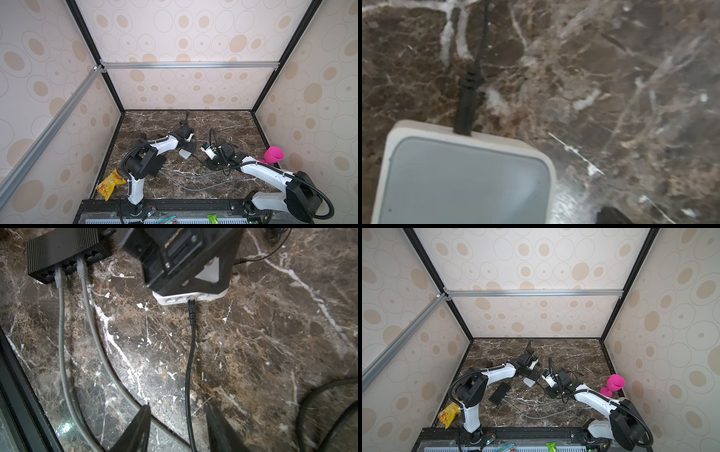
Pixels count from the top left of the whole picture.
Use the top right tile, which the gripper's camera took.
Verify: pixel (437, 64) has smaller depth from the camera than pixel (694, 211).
yes
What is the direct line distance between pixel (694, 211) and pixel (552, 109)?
~9.4 cm
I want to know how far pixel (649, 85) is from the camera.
~16.5 cm
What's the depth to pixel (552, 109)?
~14.4 cm
